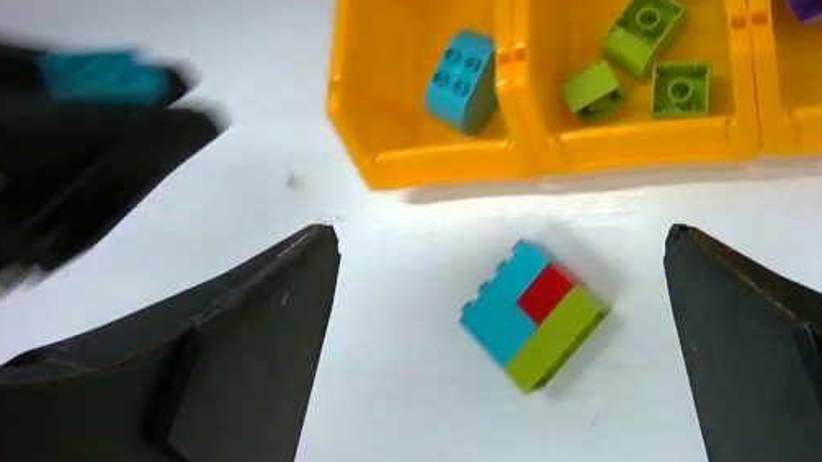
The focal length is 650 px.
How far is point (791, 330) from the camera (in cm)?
8.4
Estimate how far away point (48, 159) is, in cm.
22.0
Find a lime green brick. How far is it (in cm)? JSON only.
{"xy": [651, 22], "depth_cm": 38.8}
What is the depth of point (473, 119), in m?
0.41
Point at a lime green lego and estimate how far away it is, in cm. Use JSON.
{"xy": [577, 314], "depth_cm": 35.0}
